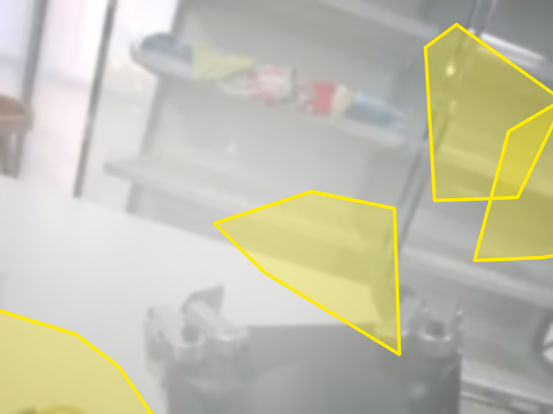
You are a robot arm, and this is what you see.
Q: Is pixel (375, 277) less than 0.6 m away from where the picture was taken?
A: no
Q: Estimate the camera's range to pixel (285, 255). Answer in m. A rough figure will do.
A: 1.6 m
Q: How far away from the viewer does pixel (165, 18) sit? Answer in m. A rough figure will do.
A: 1.5 m
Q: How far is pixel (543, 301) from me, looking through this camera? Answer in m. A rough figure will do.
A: 1.2 m
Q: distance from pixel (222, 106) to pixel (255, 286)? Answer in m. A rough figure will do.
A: 1.1 m
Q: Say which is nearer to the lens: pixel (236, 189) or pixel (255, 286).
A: pixel (255, 286)
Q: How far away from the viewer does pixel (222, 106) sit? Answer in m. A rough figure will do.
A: 1.5 m
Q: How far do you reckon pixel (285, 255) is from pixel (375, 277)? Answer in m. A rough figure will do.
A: 0.5 m
